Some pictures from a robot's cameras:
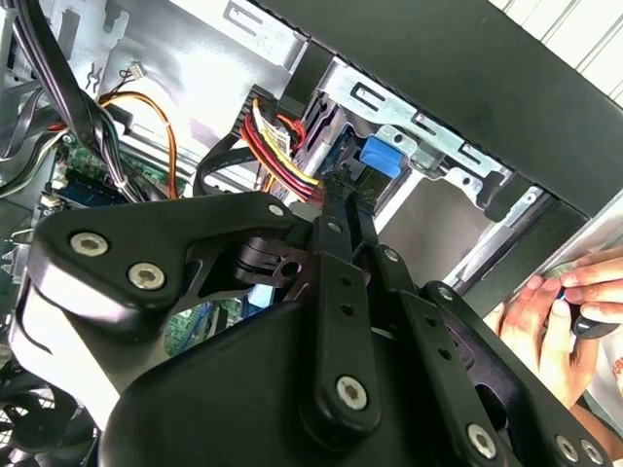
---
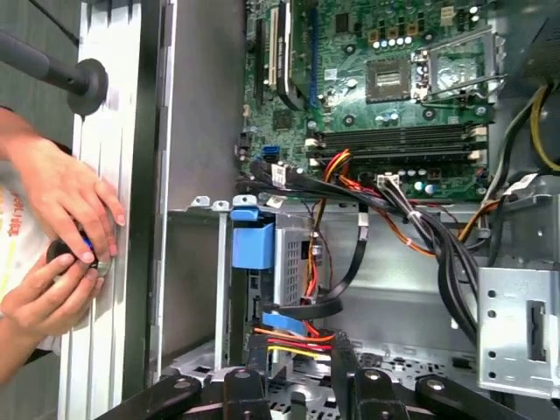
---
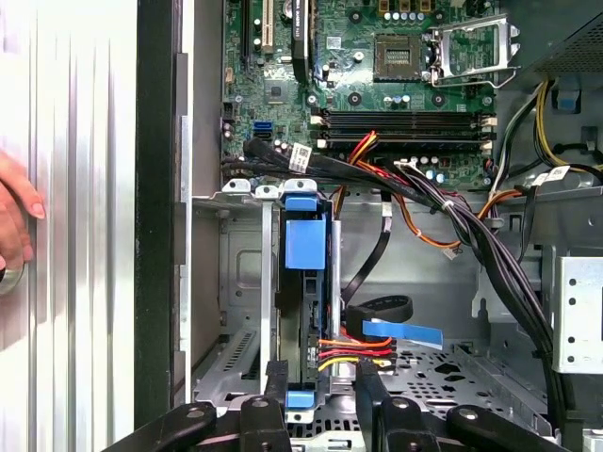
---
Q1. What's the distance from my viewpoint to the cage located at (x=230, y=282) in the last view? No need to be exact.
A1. 35 centimeters

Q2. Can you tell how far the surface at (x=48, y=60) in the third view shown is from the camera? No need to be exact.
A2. 36 centimeters

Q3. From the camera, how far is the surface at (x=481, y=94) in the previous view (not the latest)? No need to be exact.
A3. 30 centimeters

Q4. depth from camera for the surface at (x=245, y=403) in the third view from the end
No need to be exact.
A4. 6 centimeters

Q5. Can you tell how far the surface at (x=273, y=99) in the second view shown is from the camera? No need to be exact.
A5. 38 centimeters

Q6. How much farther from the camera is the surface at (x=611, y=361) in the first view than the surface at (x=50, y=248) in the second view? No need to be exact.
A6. 12 centimeters

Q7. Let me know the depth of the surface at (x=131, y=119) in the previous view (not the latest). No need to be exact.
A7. 47 centimeters

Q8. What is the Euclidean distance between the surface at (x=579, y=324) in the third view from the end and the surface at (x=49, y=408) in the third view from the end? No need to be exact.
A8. 49 centimeters

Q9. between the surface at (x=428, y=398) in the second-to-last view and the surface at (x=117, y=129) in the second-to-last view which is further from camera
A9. The surface at (x=117, y=129) in the second-to-last view

